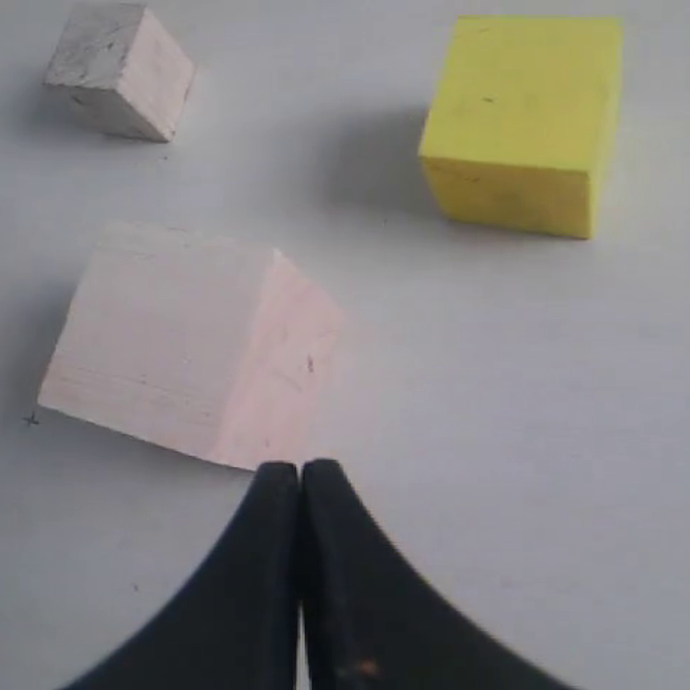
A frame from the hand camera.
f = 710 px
Is the width of the large cube at (196, 345) larger than 1.7 inches? Write 1 for yes and 0 for no.
Answer: 1
For horizontal centring in the photo, must the large cube at (196, 345) travel left or right?
Answer: right
